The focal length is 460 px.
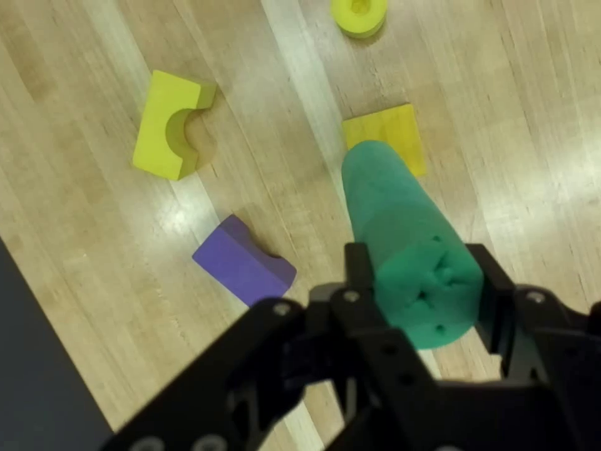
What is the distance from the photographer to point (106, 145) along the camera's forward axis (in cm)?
40.4

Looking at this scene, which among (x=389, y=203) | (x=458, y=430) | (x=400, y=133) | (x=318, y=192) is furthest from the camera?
(x=318, y=192)

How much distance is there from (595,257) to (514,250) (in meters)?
0.07

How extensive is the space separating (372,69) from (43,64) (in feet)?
0.88

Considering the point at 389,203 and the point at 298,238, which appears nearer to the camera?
the point at 389,203

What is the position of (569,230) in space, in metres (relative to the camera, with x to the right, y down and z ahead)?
(0.219, 0.004, 0.359)

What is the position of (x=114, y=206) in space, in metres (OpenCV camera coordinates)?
(-0.162, -0.017, 0.418)

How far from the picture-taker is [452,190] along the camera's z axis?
36.6 cm

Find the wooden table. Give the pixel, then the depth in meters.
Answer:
[71,187], 0.420 meters

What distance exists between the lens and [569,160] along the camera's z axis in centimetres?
34.4

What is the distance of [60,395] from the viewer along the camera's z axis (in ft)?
5.95

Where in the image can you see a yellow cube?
[395,135]

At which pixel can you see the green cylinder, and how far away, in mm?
[412, 241], 139 mm

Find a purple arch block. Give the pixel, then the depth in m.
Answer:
(240, 262), 0.369 m

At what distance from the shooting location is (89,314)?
0.45 meters

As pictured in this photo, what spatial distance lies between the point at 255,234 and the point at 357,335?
0.31 m

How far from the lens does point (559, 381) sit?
8.3cm

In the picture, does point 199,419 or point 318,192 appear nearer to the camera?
point 199,419

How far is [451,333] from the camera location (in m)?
0.14

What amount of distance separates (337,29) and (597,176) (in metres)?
0.23

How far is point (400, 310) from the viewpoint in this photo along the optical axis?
14.2 centimetres

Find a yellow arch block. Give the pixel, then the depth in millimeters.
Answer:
(154,128), 351 millimeters
